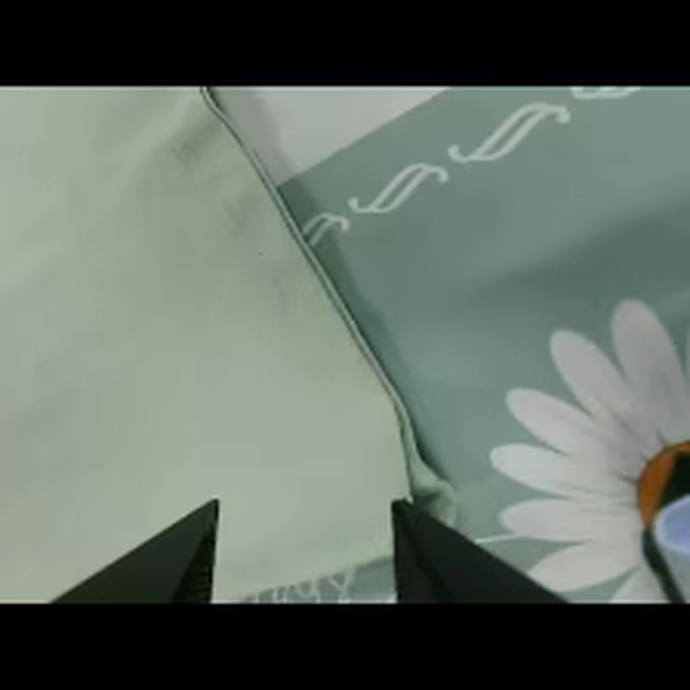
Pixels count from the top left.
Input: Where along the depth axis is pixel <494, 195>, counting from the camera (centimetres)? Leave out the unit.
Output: 20.1
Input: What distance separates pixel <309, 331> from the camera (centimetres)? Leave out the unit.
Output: 24.8
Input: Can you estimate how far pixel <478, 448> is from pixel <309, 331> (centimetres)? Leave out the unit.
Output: 7.0
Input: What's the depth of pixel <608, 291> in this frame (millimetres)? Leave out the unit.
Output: 191
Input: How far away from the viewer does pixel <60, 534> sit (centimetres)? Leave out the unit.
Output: 35.2
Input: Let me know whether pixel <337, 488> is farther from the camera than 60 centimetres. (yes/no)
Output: No
